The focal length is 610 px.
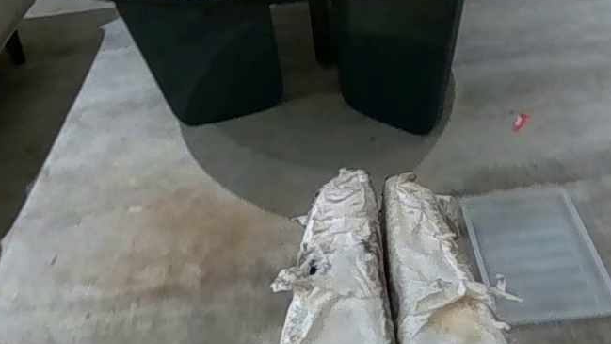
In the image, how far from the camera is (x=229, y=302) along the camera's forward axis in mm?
968

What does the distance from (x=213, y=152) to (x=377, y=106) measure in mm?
362

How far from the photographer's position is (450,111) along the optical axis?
1315mm

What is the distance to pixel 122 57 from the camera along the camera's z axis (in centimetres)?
170.9

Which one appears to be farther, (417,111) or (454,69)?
(454,69)

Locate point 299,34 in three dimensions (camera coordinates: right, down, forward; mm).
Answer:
(-16, -358, 1638)

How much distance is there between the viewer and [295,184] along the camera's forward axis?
118.1 centimetres

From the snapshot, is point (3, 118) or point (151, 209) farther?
point (3, 118)

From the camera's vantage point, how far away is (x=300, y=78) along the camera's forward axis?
1482 millimetres

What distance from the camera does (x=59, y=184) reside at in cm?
127.9

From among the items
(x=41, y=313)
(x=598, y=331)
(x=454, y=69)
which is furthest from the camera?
(x=454, y=69)

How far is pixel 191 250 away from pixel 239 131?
359 mm

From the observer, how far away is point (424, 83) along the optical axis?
115.7cm

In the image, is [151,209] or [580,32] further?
[580,32]

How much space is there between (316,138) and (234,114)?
213mm

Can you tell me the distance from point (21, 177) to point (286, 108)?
59.4 cm

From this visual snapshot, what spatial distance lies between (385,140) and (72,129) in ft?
2.42

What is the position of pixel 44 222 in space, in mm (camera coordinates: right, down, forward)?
(-511, 101, 1189)

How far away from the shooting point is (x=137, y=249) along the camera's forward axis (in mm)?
1097

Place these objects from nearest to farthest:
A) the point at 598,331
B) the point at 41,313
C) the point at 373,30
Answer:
the point at 598,331
the point at 41,313
the point at 373,30

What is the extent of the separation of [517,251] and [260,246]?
1.430 ft

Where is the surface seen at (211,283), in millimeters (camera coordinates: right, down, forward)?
(-159, 188, 1006)

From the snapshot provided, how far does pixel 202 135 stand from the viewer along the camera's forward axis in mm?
1359
